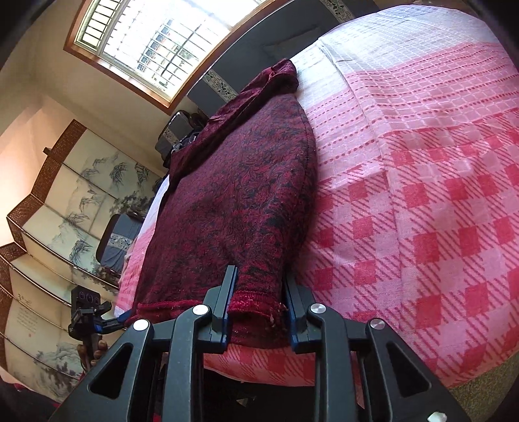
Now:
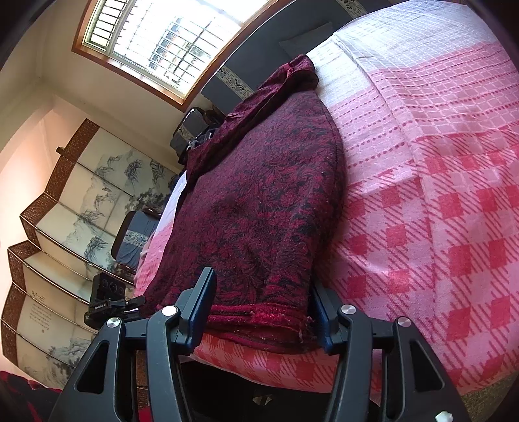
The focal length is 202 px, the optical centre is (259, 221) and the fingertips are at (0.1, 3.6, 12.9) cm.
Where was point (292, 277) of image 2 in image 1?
[260, 265]
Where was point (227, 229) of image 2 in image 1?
[204, 227]
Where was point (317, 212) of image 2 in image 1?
[284, 205]
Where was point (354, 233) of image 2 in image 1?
[322, 226]
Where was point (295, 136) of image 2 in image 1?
[270, 137]
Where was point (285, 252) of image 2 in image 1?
[254, 244]
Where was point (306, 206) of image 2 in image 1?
[274, 201]
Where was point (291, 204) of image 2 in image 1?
[264, 201]
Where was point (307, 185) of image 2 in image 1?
[277, 182]
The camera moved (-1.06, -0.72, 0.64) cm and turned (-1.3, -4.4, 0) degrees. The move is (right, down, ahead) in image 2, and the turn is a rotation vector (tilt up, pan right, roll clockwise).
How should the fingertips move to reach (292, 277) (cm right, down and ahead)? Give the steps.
In image 1: (260, 265)
Lens distortion: too large to triangulate
Depth by eye ≈ 9.8 cm
Right of the camera = (x - centre x) × depth / focal length = (292 - 259) × 9.8 / 202 = 1.6 cm
Down from the camera = (y - centre y) × depth / focal length = (277 - 221) × 9.8 / 202 = 2.7 cm
Offset = (right, down, depth) - fingertips = (1.6, 2.7, 9.8) - (0.1, 3.6, 12.9) = (1.5, -0.9, -3.1) cm
Would the fingertips close on that exact spot? maybe
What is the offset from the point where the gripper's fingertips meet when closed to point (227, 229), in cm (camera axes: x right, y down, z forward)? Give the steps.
In image 1: (204, 227)
Lens distortion: small
Corrected for the turn = (204, 227) rotated by (1.3, 4.4, 0) degrees = (220, 222)
Disparity in x = 220 - 227 = -7 px, too small to triangulate
Depth by eye ≈ 22.2 cm
Right of the camera = (x - centre x) × depth / focal length = (227 - 259) × 22.2 / 202 = -3.5 cm
Down from the camera = (y - centre y) × depth / focal length = (229 - 221) × 22.2 / 202 = 0.9 cm
Offset = (right, down, depth) - fingertips = (-3.5, 0.9, 22.2) - (0.1, 3.6, 12.9) = (-3.6, -2.7, 9.3) cm
Would the fingertips close on that exact spot? no
